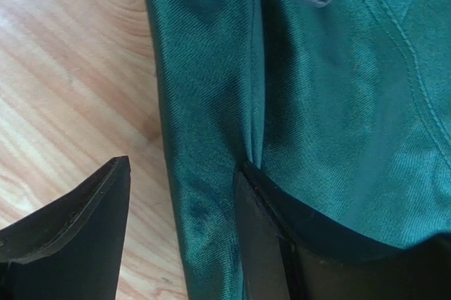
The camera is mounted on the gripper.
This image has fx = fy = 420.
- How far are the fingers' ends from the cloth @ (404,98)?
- Something like 9.8 cm.
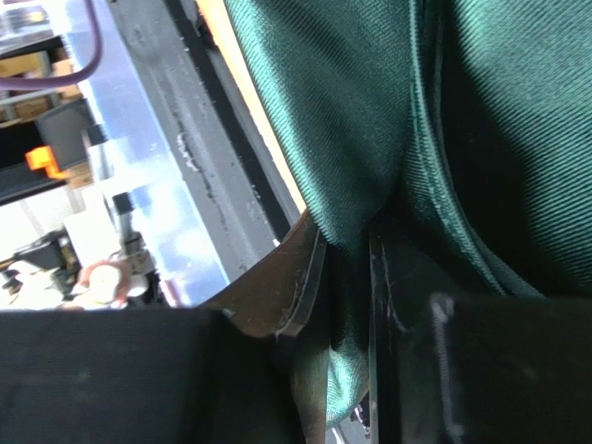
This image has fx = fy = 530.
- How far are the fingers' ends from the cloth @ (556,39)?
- Something like 8.0 cm.
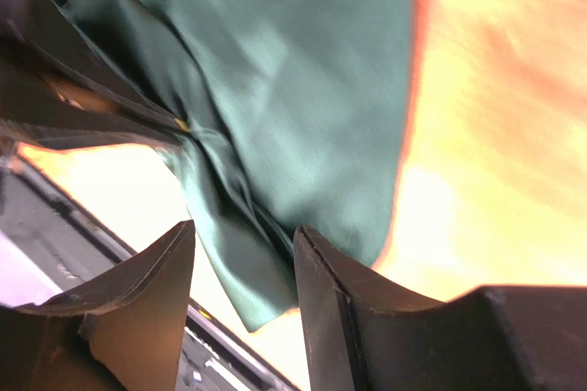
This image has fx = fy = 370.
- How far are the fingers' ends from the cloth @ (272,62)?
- Something like 9.4 cm.
